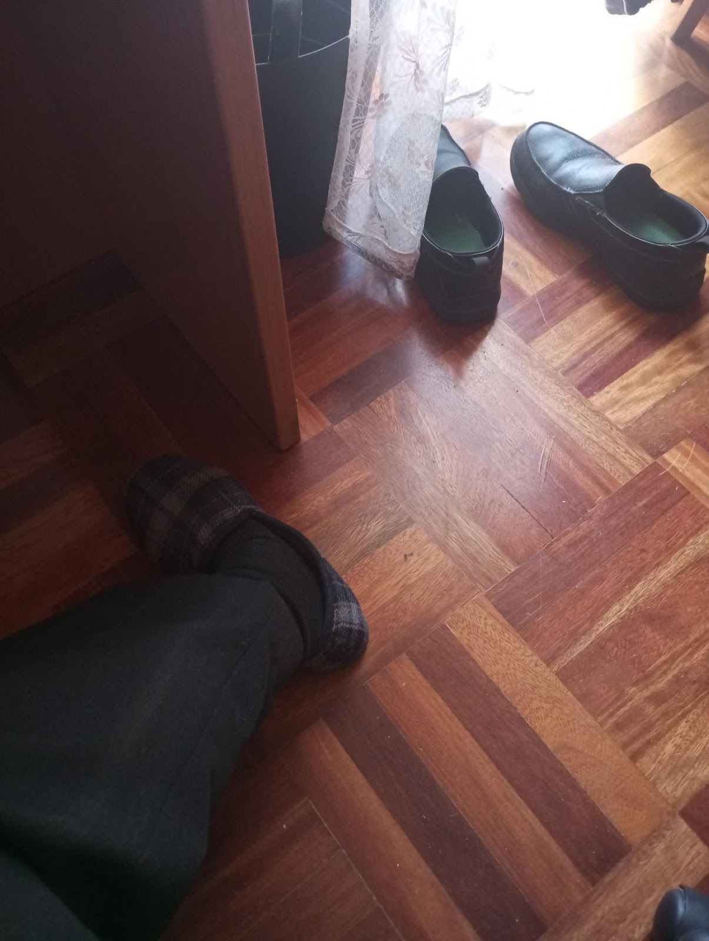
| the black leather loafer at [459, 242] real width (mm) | 89 |
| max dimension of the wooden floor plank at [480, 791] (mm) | 280 |
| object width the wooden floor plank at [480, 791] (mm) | 51 |
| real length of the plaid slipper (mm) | 282 |
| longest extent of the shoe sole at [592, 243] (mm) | 253 |
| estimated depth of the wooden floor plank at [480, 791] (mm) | 1013 |
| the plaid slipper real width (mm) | 83 |
